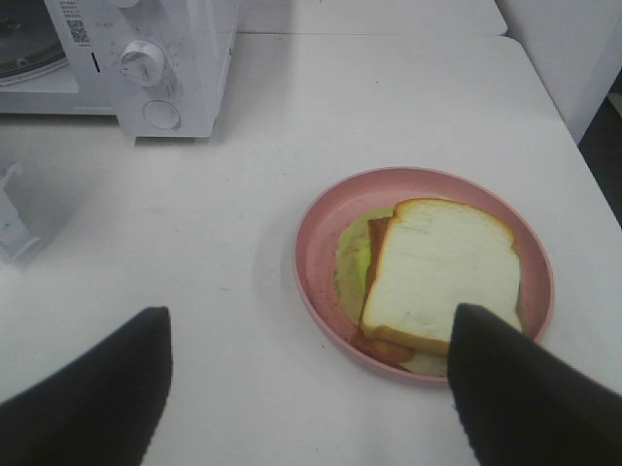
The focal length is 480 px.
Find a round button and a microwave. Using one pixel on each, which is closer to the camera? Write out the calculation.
Round button: pixel (160, 114), depth ≈ 49.0 cm
Microwave: pixel (143, 62), depth ≈ 42.8 cm
Depths: 42.8 < 49.0
Answer: microwave
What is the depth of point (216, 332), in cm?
38.5
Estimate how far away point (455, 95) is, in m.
0.59
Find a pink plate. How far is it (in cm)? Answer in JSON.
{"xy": [385, 186], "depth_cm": 46.6}
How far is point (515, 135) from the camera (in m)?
0.55
